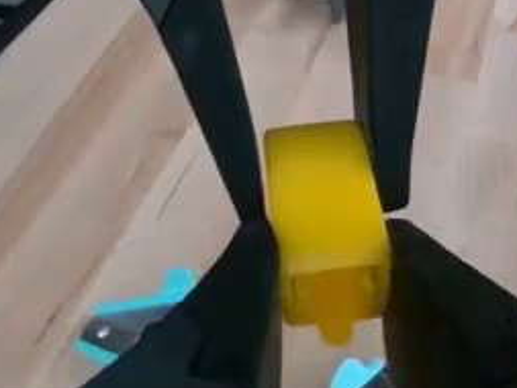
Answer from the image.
[INFO] the small yellow block major axis length (centimetres): 3.5
[INFO] the small yellow block_width (centimetres): 1.6
